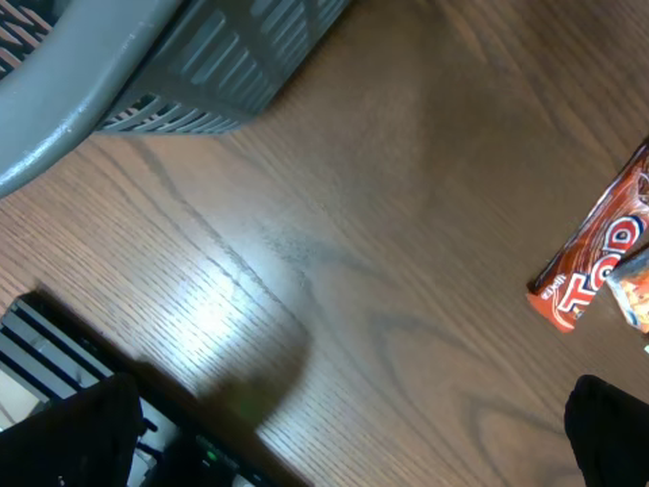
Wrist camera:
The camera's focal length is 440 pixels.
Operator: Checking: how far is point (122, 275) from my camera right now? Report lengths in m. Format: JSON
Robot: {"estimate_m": 0.385}
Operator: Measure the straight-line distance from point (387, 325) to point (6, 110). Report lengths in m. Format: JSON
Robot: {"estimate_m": 0.311}
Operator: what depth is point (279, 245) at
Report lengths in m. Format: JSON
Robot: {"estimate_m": 0.372}
